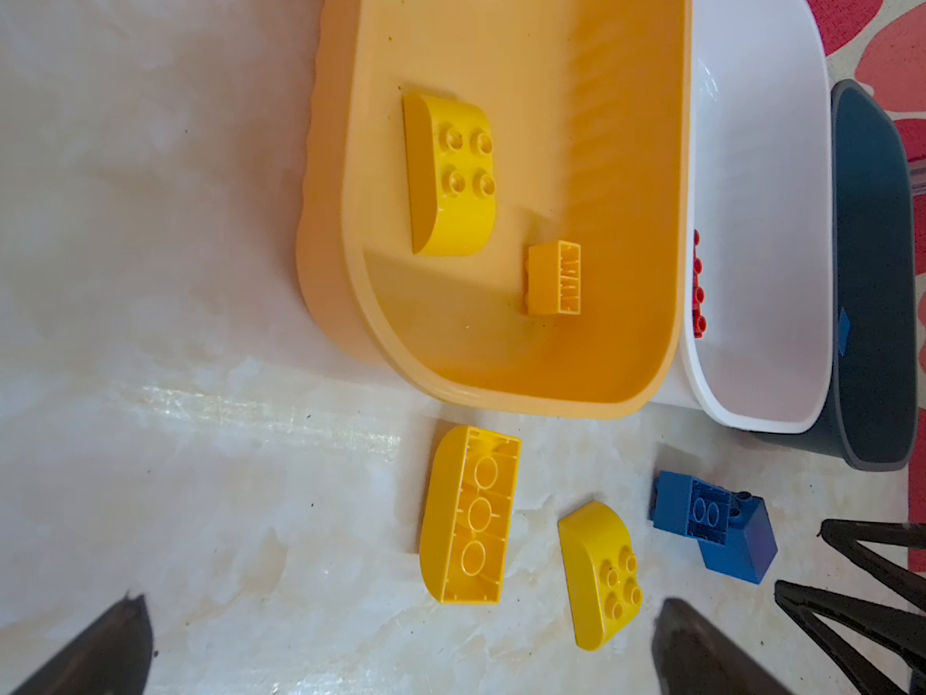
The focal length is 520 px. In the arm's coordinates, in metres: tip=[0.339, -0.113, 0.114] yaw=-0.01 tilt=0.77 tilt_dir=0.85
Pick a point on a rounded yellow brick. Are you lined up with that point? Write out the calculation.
Rounded yellow brick: at (602, 575)
Where the gripper would land if it went straight down: (233, 507)
Offset right in the image ≈ 0.177 m
Offset up in the image ≈ -0.049 m
Image right, in the arm's axes = (cos(yaw), sin(yaw)) = (cos(-0.01), sin(-0.01)) = (1.000, -0.010)
Image up, in the arm's axes = (-sin(yaw), cos(yaw)) = (0.010, 1.000)
Move = offset right × image right + offset up × image up = 0.177 × (1.000, -0.010) + (-0.049) × (0.010, 1.000) = (0.177, -0.051) m
Goal = tip + move = (0.339, -0.113) + (0.177, -0.051) = (0.516, -0.164) m
Distance to move = √(0.177² + (-0.051)²) = 0.184 m
Lined up (within 0.02 m)? 0.184 ≥ 0.02, so no
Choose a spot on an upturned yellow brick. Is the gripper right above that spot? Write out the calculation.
Upturned yellow brick: at (468, 515)
Where the gripper would land if it went straight down: (233, 507)
Offset right in the image ≈ 0.089 m
Offset up in the image ≈ -0.010 m
Image right, in the arm's axes = (cos(yaw), sin(yaw)) = (cos(-0.01), sin(-0.01)) = (1.000, -0.010)
Image up, in the arm's axes = (-sin(yaw), cos(yaw)) = (0.010, 1.000)
Move = offset right × image right + offset up × image up = 0.089 × (1.000, -0.010) + (-0.010) × (0.010, 1.000) = (0.089, -0.011) m
Goal = tip + move = (0.339, -0.113) + (0.089, -0.011) = (0.428, -0.124) m
Distance to move = √(0.089² + (-0.011)²) = 0.090 m
Lined up (within 0.02 m)? 0.090 ≥ 0.02, so no
